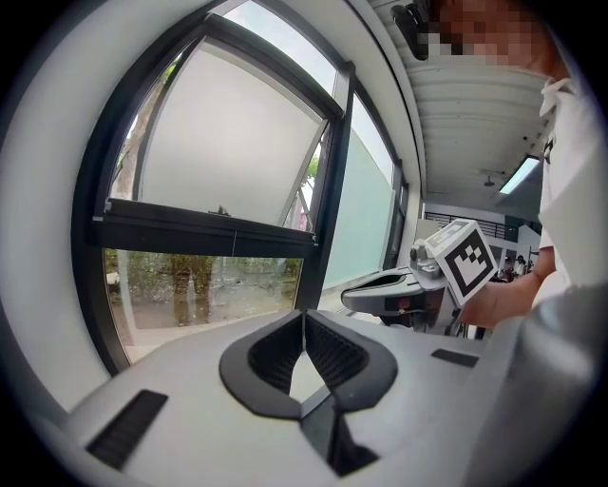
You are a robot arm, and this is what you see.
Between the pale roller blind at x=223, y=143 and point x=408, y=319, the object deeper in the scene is the pale roller blind at x=223, y=143.
